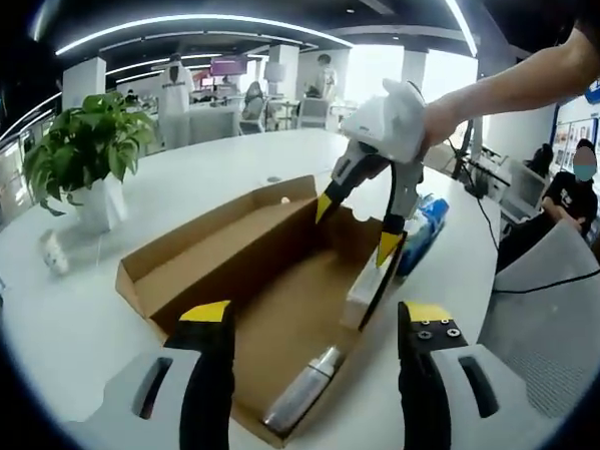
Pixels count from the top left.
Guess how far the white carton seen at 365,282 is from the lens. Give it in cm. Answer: 23.0
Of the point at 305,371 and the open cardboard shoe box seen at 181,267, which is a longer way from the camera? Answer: open cardboard shoe box seen at 181,267
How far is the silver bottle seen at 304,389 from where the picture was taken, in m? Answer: 0.157
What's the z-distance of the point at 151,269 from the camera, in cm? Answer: 26.3
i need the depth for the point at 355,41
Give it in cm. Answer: 383.4
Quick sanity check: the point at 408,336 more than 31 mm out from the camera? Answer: yes
